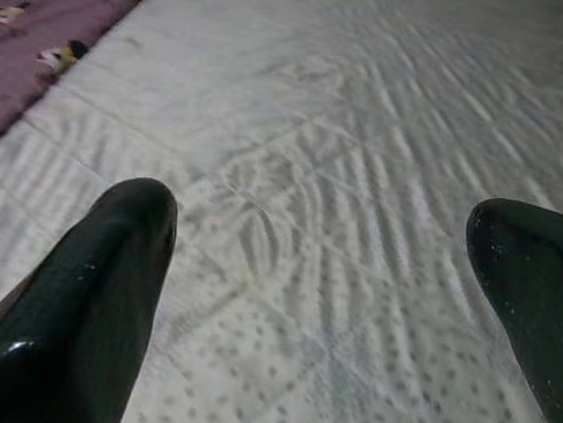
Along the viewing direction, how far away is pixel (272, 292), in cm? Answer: About 44.5 cm
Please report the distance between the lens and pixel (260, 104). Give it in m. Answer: About 0.740 m
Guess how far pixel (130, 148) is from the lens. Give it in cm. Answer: About 65.1 cm
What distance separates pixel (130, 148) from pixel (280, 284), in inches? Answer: About 12.9 in
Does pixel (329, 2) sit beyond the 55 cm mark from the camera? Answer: Yes
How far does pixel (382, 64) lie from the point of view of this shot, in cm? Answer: About 85.8 cm
